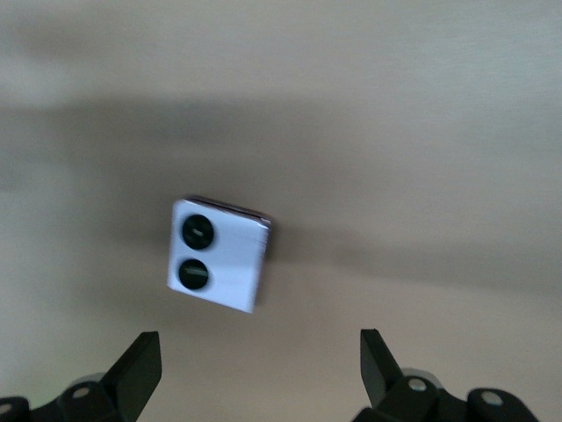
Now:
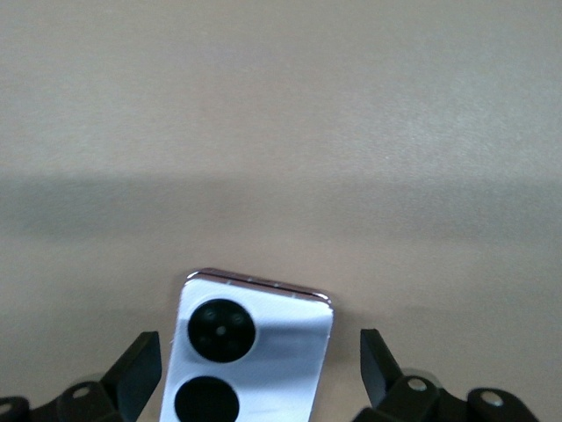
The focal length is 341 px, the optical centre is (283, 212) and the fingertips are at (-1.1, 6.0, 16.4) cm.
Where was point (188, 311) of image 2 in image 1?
[179, 220]
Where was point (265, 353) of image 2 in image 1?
[223, 248]
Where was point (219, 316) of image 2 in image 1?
[196, 224]
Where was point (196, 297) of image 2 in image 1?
[182, 212]
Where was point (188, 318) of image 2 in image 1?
[179, 224]
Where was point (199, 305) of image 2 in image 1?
[184, 217]
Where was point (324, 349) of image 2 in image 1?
[259, 250]
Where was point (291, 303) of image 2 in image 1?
[239, 219]
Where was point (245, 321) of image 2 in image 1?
[212, 228]
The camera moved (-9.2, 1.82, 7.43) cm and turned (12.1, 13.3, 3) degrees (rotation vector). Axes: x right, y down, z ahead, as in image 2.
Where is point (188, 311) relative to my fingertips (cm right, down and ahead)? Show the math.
In image 1: (179, 220)
Lens distortion: small
Without the rotation = (179, 220) rotated by (-12.1, -13.3, -3) degrees = (81, 307)
Parallax in x = 81 − 188 = -107 px
Pixels from centre = 81 − 283 = -202 px
Depth = (focal length × move right − pixels from centre × move ahead) / parallax = (341 × (-9.2) − (-202) × 7.43) / (-107) = (-3137.2 − (-1500.86)) / (-107) = -1636.34 / (-107) = 15.3 cm
Right of the camera = (x − centre x) × depth / focal length = (188 − 283) × 15.3 / 341 = -4.3 cm
Down from the camera = (y − centre y) × depth / focal length = (311 − 212) × 15.3 / 341 = 4.4 cm
From the fingertips = (right, down, depth) − fingertips = (-4.3, 4.4, 15.3) − (-1.1, 6.0, 16.4) = (-3.2, -1.6, -1.1) cm
Is that point where the fingertips would close? maybe
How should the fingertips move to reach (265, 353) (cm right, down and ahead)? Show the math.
In image 1: (223, 248)
Lens distortion: small
Without the rotation = (223, 248) rotated by (-12.1, -13.3, -3) degrees = (135, 335)
Parallax in x = 135 − 265 = -130 px
Pixels from centre = 135 − 283 = -148 px
Depth = (focal length × move right − pixels from centre × move ahead) / parallax = (341 × (-9.2) − (-148) × 7.43) / (-130) = (-3137.2 − (-1099.64)) / (-130) = -2037.56 / (-130) = 15.7 cm
Right of the camera = (x − centre x) × depth / focal length = (265 − 283) × 15.7 / 341 = -0.8 cm
Down from the camera = (y − centre y) × depth / focal length = (353 − 212) × 15.7 / 341 = 6.5 cm
From the fingertips = (right, down, depth) − fingertips = (-0.8, 6.5, 15.7) − (-1.1, 6.0, 16.4) = (0.3, 0.5, -0.7) cm
Is that point where the fingertips would close? yes
